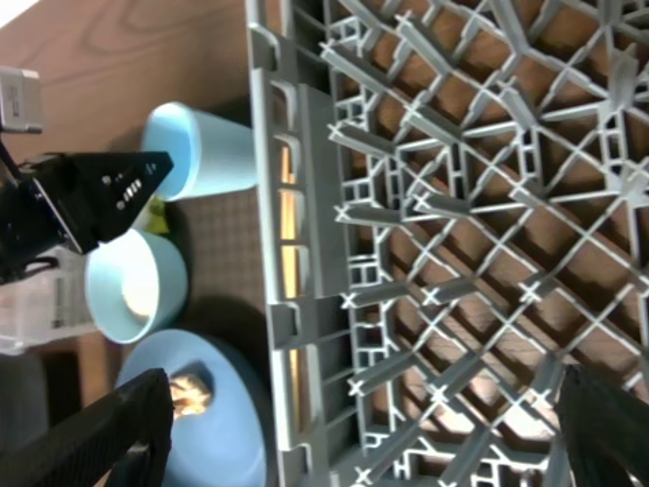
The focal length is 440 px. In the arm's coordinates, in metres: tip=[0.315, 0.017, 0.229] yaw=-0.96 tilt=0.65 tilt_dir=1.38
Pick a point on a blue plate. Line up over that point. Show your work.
Blue plate: at (220, 438)
Going straight down, the gripper lands at: (529, 303)
Offset right in the image ≈ -0.299 m
Offset up in the image ≈ -0.155 m
Image right, in the arm's axes = (cos(yaw), sin(yaw)) = (cos(-0.96), sin(-0.96)) = (0.574, -0.819)
Image up, in the arm's axes = (-sin(yaw), cos(yaw)) = (0.819, 0.574)
Move = offset right × image right + offset up × image up = -0.299 × (0.574, -0.819) + (-0.155) × (0.819, 0.574) = (-0.299, 0.156) m
New position = tip + move = (0.315, 0.017) + (-0.299, 0.156) = (0.016, 0.173) m
Length of the move = √((-0.299)² + 0.156²) = 0.337 m
Lined up before the move (within 0.02 m)? 0.337 ≥ 0.02, so no
